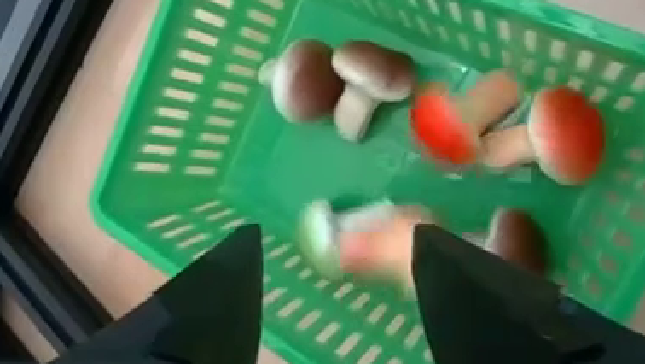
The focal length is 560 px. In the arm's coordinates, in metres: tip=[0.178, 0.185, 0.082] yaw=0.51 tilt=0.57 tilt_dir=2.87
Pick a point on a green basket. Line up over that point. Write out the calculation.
Green basket: pixel (202, 74)
Going straight down, the gripper lands at: (429, 226)
Error right in the picture ~ -0.073 m
Error up in the picture ~ 0.054 m
Picture right, in the arm's axes = (cos(yaw), sin(yaw)) = (cos(0.51), sin(0.51)) = (0.873, 0.488)
Picture up, in the arm's axes = (-sin(yaw), cos(yaw)) = (-0.488, 0.873)
Move = error right * picture right + error up * picture up = -0.073 * (0.873, 0.488) + 0.054 * (-0.488, 0.873) = (-0.090, 0.012) m
New position = tip + move = (0.178, 0.185) + (-0.090, 0.012) = (0.088, 0.197) m
Length of the move = sqrt((-0.090)**2 + 0.012**2) = 0.091 m
Lined up to begin with (within 0.02 m)? 0.091 >= 0.02, so no
